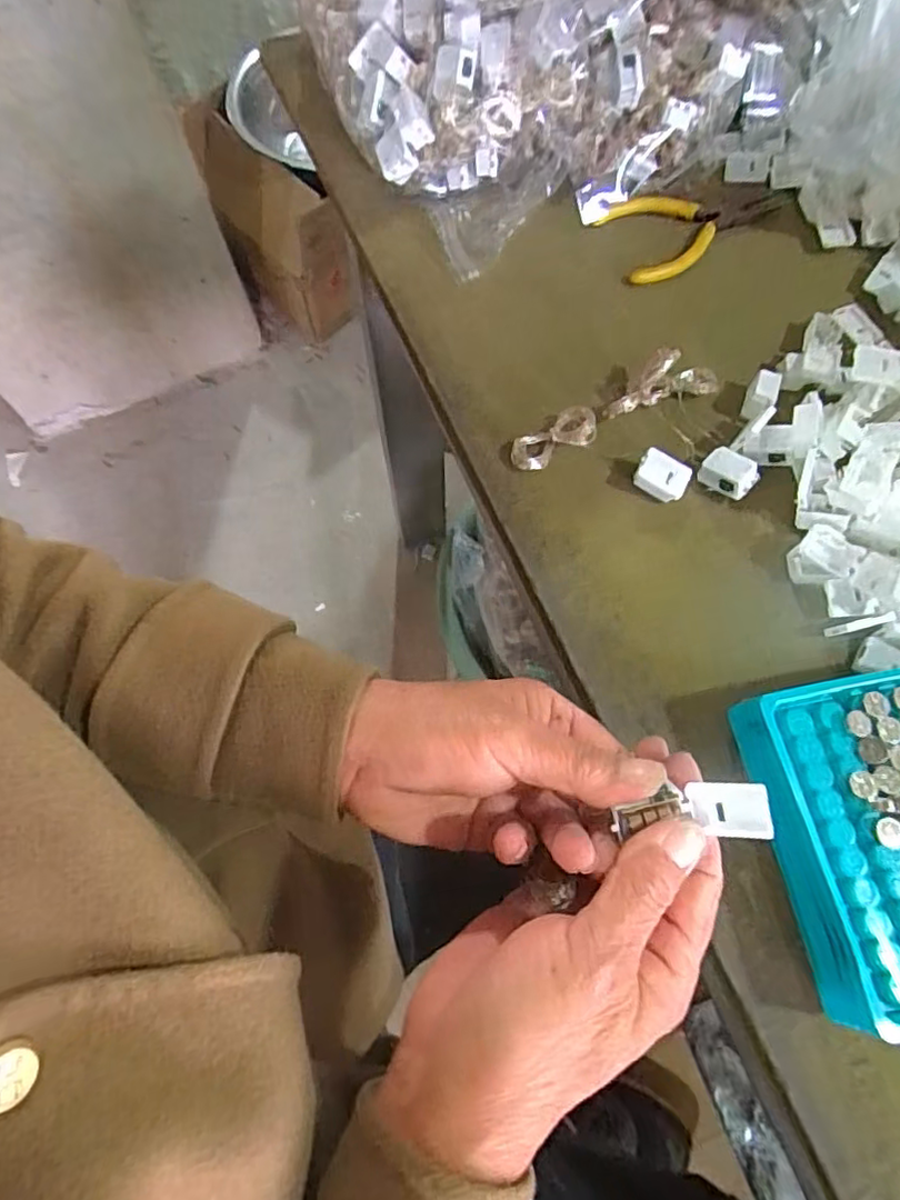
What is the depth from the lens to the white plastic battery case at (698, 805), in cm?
23.3
